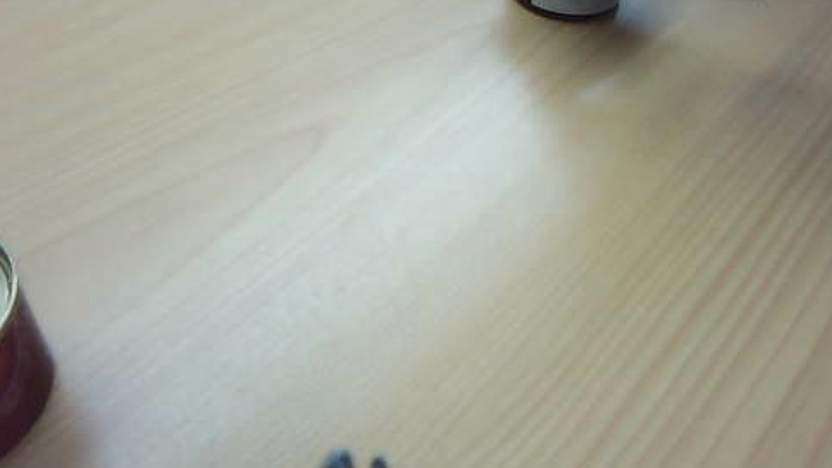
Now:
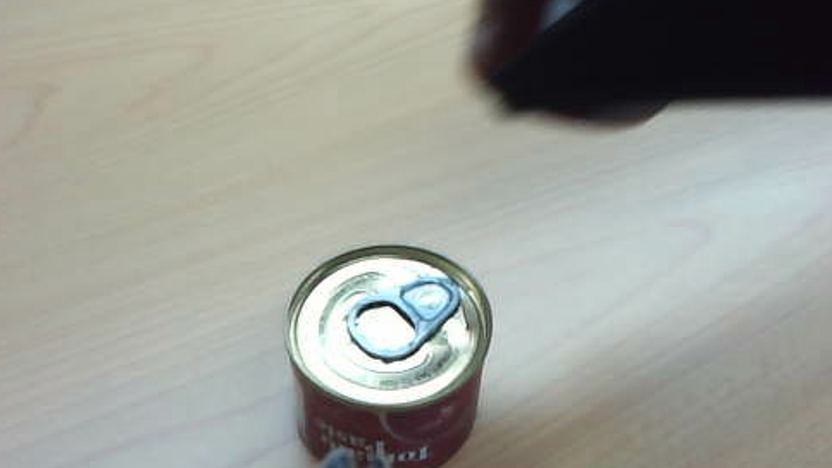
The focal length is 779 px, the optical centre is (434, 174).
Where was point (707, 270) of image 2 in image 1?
[318, 176]
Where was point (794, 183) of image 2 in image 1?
[409, 73]
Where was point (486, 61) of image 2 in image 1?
moved
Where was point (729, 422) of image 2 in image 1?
[331, 320]
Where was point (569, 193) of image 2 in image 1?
[177, 126]
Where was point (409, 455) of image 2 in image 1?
out of view
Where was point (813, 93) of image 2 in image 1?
moved
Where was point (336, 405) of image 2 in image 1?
out of view
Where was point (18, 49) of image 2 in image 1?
out of view
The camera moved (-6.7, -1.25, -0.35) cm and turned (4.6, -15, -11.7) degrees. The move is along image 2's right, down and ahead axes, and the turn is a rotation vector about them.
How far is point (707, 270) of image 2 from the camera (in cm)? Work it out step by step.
Match in image 1: (318, 176)
Lens distortion: small
Without the rotation = (318, 176) rotated by (-4.6, 15, 11.7) degrees = (517, 236)
Parallax in x = 517 - 707 = -190 px
Pixels from centre = 517 - 434 = 83 px
Depth = (focal length * move right - pixels from centre * move ahead) / parallax = (779 * (-6.7) - 83 * (-0.35)) / (-190) = (-5219.3 - (-29.05)) / (-190) = -5190.25 / (-190) = 27.3 cm
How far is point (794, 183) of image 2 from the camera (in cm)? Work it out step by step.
Match in image 1: (409, 73)
Lens distortion: small
Without the rotation = (409, 73) rotated by (-4.6, 15, 11.7) degrees = (630, 152)
Parallax in x = 630 - 794 = -164 px
Pixels from centre = 630 - 434 = 196 px
Depth = (focal length * move right - pixels from centre * move ahead) / parallax = (779 * (-6.7) - 196 * (-0.35)) / (-164) = (-5219.3 - (-68.6)) / (-164) = -5150.7 / (-164) = 31.4 cm
